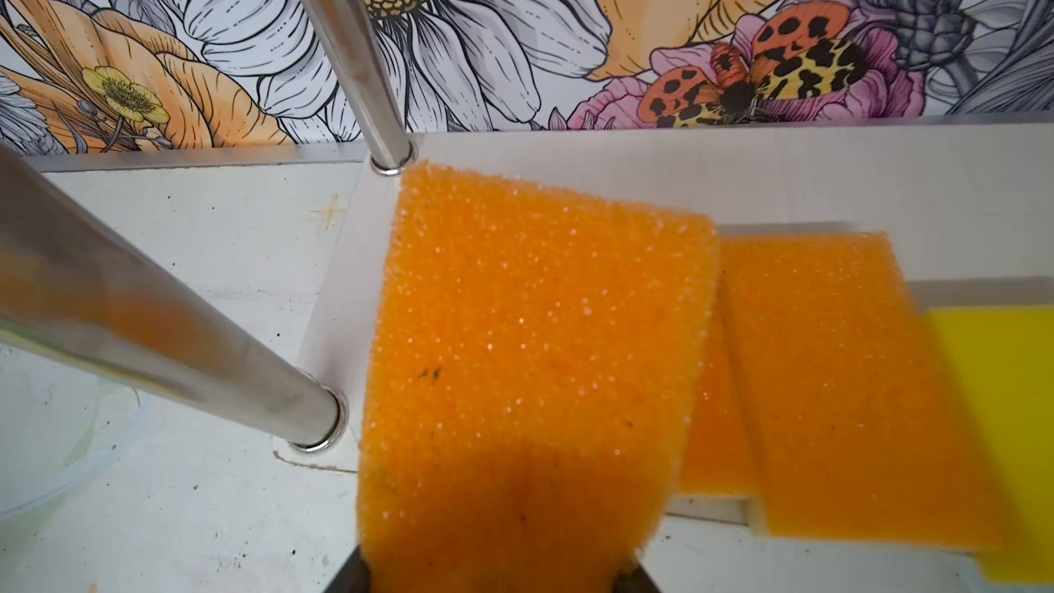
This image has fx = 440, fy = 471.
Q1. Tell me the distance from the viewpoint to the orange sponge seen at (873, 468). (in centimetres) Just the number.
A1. 15.5

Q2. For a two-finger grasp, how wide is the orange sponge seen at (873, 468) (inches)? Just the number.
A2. 3.0

